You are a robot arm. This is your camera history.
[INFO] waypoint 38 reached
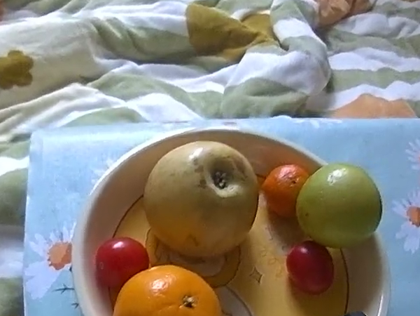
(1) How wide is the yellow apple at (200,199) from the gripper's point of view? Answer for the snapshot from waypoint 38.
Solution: Around 7 cm, I'd say.
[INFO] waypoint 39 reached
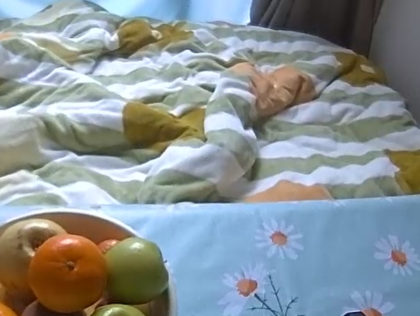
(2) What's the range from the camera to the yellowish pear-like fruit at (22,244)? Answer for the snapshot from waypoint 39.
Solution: I'd say 34 cm.
